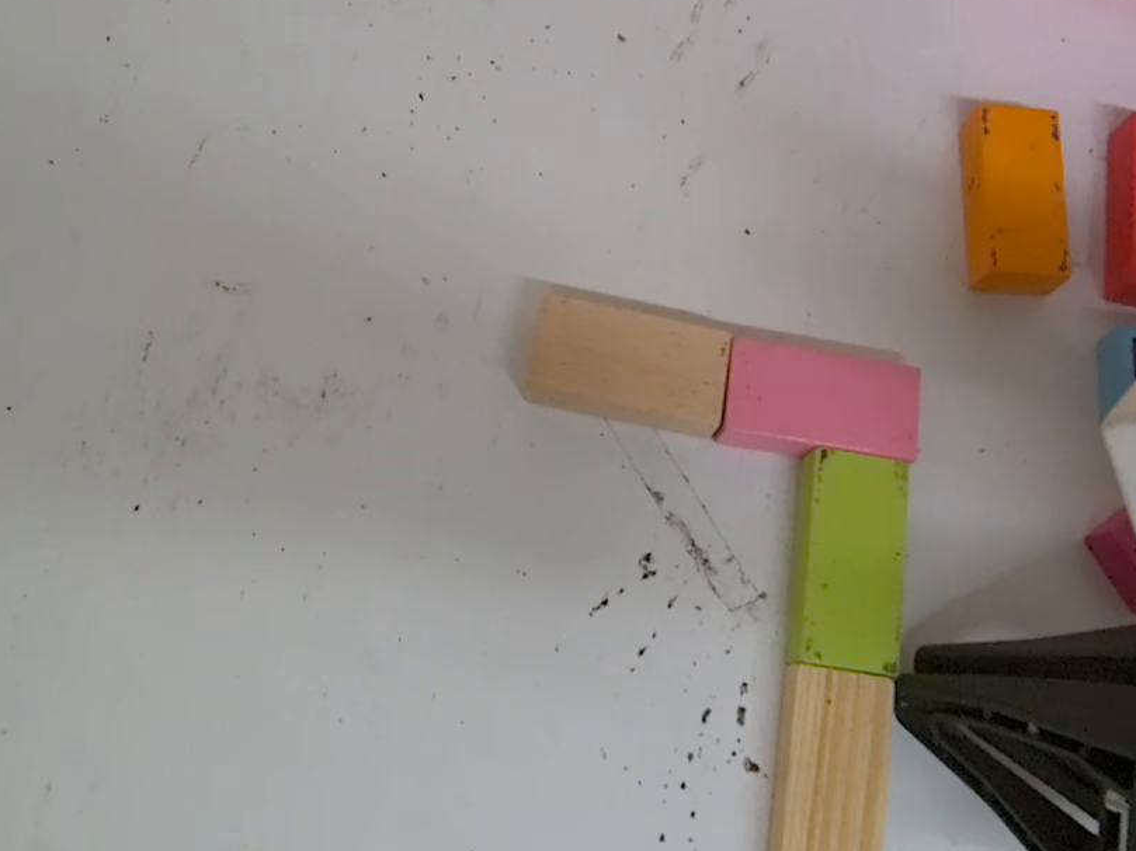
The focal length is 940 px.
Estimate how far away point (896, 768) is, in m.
0.275
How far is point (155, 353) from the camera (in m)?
0.281
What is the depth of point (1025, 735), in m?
0.236
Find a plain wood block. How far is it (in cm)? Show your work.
Position in the image: (622, 364)
Edges: (532, 343), (725, 387)
Apparent size = √((725 − 532)² + (387 − 343)²) = 198 px
Actual size ≈ 5.9 cm
Depth = focal length × actual size / apparent size = 940 × 5.9 / 198 = 28.0 cm
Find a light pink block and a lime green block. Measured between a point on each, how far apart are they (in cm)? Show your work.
Light pink block: pixel (810, 399), depth ≈ 28.2 cm
Lime green block: pixel (847, 487), depth ≈ 27.7 cm
Difference in the image plane ≈ 2.7 cm
Depth difference = 28.2 − 27.7 = 0.5 cm
Total distance = √(difference in the image plane² + depth difference²) = √(2.7² + 0.5²) = 2.7 cm
